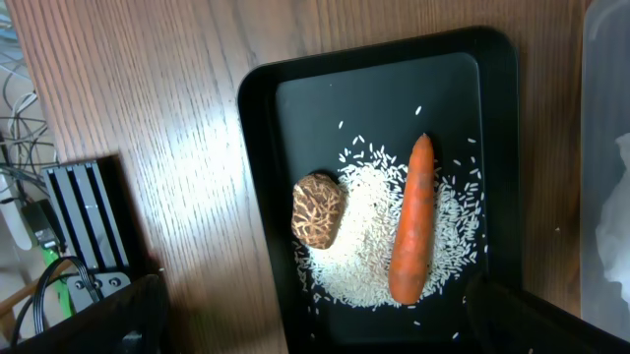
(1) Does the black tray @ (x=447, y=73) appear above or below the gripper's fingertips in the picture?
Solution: above
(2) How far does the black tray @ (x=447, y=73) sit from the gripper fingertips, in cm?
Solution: 20.5 cm
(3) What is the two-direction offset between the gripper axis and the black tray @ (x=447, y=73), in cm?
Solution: right by 9.7 cm, then up by 3.8 cm
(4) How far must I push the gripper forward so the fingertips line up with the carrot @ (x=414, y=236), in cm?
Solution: 13.1 cm
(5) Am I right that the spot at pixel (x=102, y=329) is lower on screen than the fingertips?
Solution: yes
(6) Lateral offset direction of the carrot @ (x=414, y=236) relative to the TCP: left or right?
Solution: right
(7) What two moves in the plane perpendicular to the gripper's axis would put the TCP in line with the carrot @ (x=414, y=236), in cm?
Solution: right by 7.6 cm, then down by 7.7 cm
